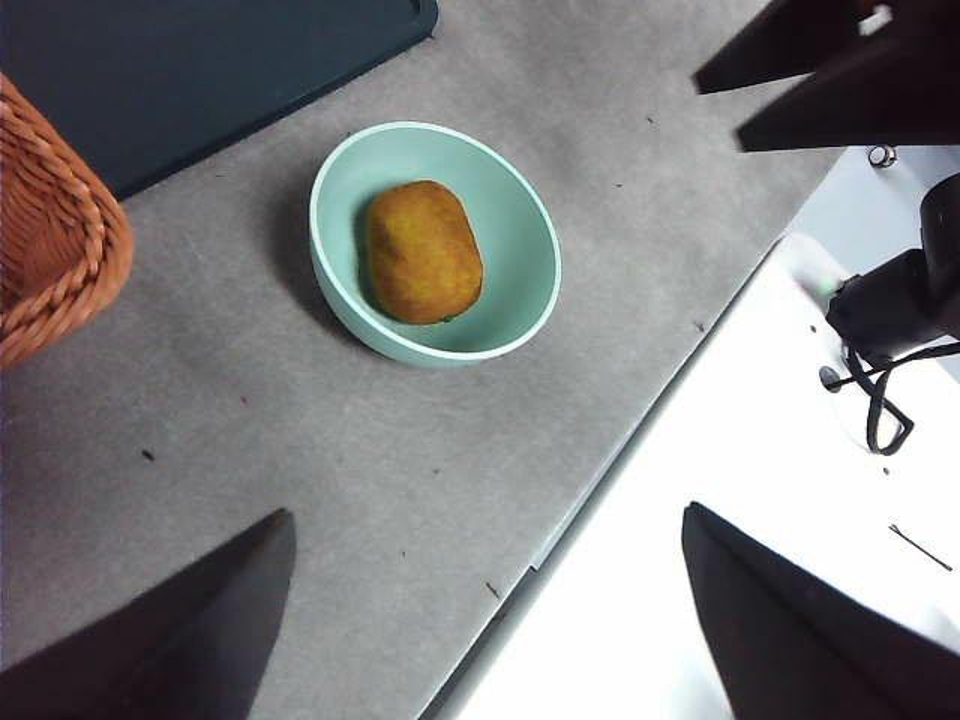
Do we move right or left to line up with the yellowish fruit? Left.
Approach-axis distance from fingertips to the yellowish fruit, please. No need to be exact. 8 in.
